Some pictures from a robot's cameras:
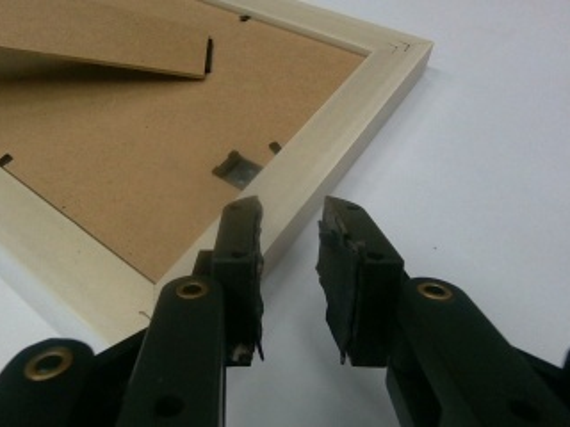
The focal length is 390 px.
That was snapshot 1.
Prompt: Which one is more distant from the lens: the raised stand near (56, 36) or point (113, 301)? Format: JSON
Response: {"value": "raised stand near (56, 36)"}

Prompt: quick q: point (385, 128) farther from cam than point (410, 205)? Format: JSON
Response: {"value": true}

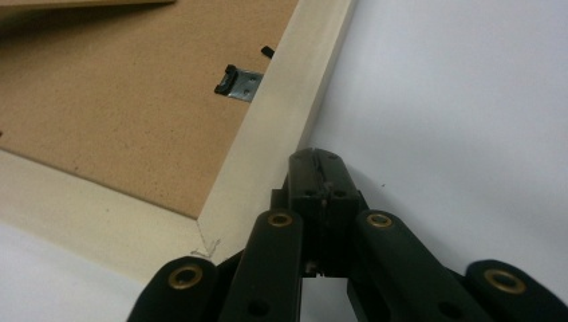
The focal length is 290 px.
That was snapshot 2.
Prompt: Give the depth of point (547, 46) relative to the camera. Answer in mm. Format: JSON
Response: {"value_mm": 132}

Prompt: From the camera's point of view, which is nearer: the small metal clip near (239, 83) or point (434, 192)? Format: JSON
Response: {"value": "point (434, 192)"}

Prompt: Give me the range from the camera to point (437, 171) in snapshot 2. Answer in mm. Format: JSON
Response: {"value_mm": 113}

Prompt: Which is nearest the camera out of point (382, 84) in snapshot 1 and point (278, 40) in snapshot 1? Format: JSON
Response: {"value": "point (382, 84) in snapshot 1"}

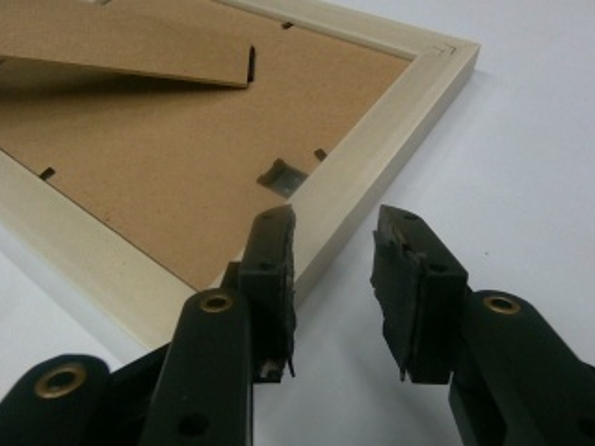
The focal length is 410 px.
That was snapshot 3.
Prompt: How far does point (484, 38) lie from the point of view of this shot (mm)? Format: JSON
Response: {"value_mm": 237}

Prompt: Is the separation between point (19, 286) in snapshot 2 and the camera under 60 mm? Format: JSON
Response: {"value": false}

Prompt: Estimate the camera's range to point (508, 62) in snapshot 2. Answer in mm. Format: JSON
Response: {"value_mm": 130}

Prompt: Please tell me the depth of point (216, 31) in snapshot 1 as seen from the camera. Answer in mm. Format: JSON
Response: {"value_mm": 216}

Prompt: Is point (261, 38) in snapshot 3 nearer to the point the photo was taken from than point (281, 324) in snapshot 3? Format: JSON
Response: {"value": false}

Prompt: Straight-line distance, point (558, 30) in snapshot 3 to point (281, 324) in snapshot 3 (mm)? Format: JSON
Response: {"value_mm": 259}

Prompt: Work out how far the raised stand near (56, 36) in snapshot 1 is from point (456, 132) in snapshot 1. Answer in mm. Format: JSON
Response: {"value_mm": 193}

